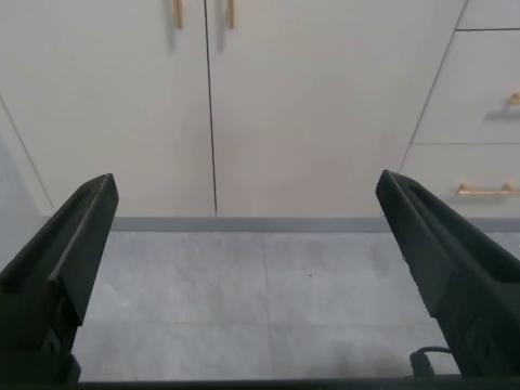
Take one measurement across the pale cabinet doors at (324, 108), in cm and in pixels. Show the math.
Actual size ≈ 40.4 cm
Edges: (212, 108), (421, 108)
Size in pixels = 421 - 212 = 209 px
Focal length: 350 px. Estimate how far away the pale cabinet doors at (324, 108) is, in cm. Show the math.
Depth = focal length * actual size / size in pixels = 350 * 40.4 / 209 = 67.7 cm
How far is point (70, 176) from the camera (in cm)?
82.6
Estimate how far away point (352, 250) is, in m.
0.962
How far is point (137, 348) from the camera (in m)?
0.794
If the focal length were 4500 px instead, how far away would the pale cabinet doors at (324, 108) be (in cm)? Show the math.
Depth = focal length * actual size / size in pixels = 4500 * 40.4 / 209 = 869.9 cm
